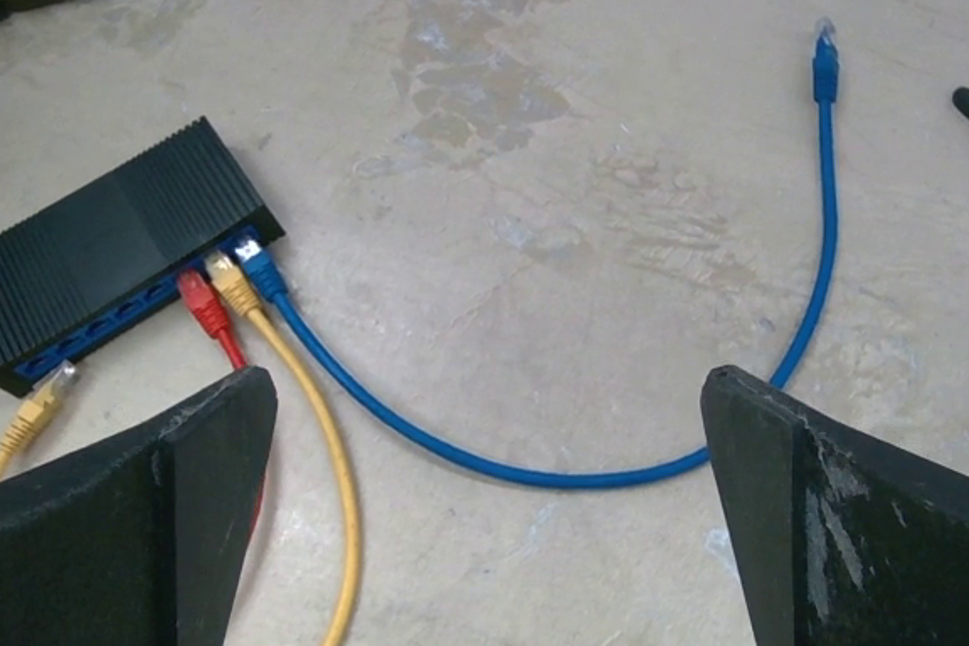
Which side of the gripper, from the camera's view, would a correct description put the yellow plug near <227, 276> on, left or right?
left
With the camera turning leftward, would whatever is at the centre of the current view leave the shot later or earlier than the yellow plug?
earlier
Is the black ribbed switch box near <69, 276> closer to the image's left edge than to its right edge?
yes
